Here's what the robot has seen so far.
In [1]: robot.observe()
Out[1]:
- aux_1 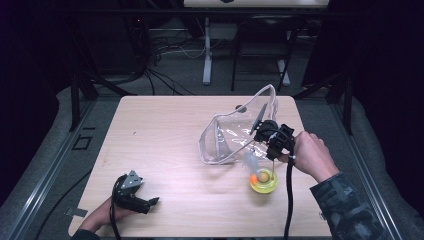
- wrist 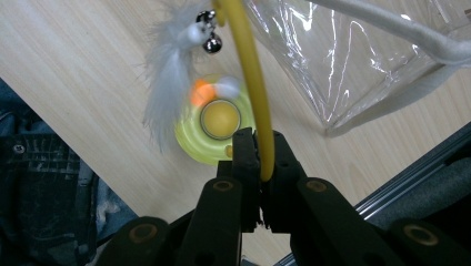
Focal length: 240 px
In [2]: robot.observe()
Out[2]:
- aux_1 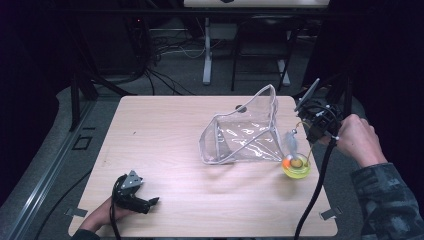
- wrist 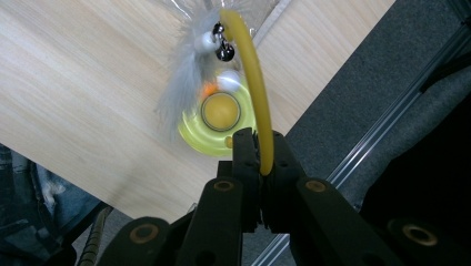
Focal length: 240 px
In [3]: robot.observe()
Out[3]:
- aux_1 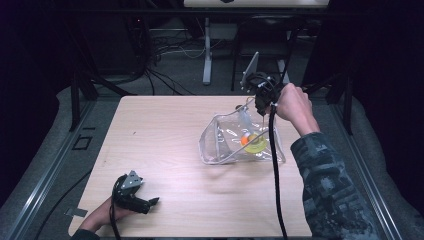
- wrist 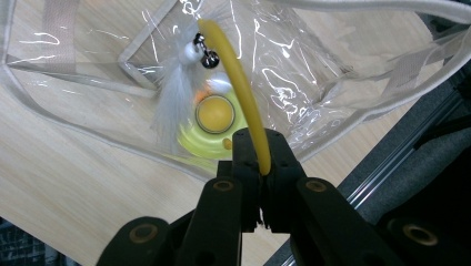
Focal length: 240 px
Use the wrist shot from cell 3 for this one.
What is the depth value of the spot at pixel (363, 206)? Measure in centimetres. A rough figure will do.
121 cm
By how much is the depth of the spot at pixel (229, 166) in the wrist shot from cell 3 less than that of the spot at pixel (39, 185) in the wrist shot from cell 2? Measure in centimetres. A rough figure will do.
22 cm
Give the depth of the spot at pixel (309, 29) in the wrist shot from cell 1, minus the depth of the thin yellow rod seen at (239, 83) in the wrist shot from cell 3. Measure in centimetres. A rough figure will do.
21 cm
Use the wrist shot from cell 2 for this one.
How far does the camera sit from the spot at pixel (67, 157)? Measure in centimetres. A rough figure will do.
30 cm
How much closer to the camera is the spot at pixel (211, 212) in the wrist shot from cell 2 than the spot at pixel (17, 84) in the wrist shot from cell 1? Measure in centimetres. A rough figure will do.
19 cm
